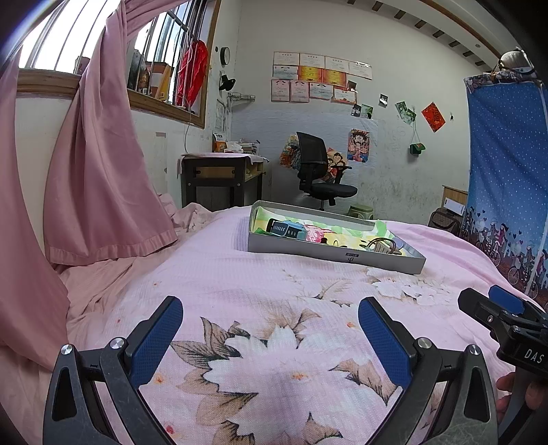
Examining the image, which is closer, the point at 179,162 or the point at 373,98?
the point at 179,162

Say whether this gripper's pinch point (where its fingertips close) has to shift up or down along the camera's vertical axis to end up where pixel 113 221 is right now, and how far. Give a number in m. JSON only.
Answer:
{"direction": "up", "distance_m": 0.082}

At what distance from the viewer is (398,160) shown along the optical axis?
2.006 metres

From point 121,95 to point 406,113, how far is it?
269.6 cm

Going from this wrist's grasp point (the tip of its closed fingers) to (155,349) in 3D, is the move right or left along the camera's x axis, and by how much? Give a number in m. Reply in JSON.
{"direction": "left", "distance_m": 0.050}

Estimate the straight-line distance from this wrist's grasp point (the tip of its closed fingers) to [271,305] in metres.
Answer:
0.072

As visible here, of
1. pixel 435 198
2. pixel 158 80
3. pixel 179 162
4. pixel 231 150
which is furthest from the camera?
pixel 435 198

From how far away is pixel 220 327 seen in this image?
6.37 inches

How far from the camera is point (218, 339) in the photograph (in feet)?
0.487

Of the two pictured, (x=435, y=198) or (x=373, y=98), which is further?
(x=435, y=198)

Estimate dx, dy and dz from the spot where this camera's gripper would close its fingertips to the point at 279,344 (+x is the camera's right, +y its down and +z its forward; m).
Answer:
(0.007, 0.047, 0.019)

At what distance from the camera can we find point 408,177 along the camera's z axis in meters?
2.061

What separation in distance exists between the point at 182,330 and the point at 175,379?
0.048 metres

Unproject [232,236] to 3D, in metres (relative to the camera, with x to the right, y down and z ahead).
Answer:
(-0.071, -0.005, 0.385)

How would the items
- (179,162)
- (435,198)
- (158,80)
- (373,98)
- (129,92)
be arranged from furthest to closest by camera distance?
(435,198), (373,98), (179,162), (158,80), (129,92)

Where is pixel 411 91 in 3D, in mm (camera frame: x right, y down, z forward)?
(1719, -1808, 1661)

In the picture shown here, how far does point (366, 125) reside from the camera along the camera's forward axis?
191.3 centimetres

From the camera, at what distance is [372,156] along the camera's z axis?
203.4 centimetres

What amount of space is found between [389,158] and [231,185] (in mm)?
1923

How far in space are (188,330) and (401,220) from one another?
2.698 m

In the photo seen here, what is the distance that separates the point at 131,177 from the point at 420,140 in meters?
2.801

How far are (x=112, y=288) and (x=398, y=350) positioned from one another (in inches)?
20.90

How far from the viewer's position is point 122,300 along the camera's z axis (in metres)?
0.189

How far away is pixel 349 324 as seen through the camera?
0.179m

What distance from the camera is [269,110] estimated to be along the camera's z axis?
1946 mm

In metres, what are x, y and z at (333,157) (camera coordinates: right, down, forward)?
(0.667, -0.870, 2.083)
